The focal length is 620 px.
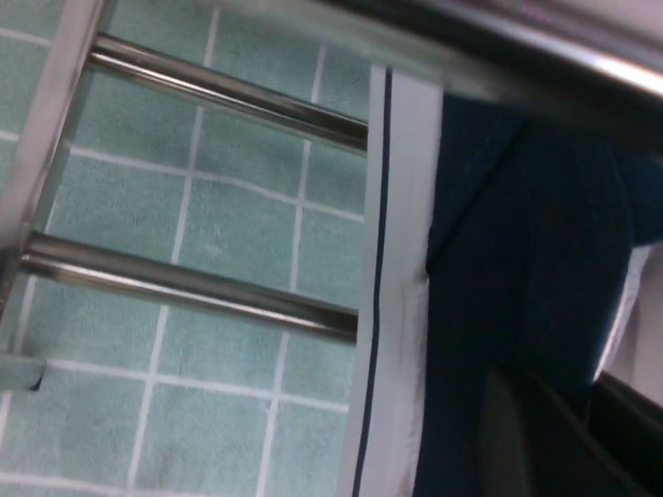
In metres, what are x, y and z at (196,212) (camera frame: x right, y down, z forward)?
(-0.054, -0.014, 0.246)

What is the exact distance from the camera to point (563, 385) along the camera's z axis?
108mm

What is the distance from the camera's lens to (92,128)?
0.24 meters

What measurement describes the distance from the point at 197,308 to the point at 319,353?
0.281 feet

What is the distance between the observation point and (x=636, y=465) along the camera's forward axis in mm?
89

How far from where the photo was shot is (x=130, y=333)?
0.23 m

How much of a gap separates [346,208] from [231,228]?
2.00 inches

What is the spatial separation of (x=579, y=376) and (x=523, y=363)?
1.2 centimetres

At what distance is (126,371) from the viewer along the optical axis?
0.740 ft

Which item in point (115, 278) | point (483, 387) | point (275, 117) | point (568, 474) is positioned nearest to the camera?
point (568, 474)

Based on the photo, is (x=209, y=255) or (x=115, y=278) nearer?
(x=115, y=278)

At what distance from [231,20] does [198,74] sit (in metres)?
0.09

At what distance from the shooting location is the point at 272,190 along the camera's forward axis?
25.8 cm

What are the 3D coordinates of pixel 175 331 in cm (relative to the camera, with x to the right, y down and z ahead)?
(-5.9, 3.2, 23.4)

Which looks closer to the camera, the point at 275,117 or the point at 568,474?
the point at 568,474

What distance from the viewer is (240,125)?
0.26 meters

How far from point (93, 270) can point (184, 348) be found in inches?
2.96

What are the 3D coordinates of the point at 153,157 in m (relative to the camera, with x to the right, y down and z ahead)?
(-0.071, -0.036, 0.246)

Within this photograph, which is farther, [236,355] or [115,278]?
[236,355]

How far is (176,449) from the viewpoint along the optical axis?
0.739ft

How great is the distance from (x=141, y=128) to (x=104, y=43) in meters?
0.06

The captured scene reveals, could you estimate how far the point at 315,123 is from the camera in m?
0.21

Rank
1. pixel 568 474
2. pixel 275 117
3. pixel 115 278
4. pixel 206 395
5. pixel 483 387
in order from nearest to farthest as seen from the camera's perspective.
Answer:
pixel 568 474 < pixel 483 387 < pixel 115 278 < pixel 275 117 < pixel 206 395
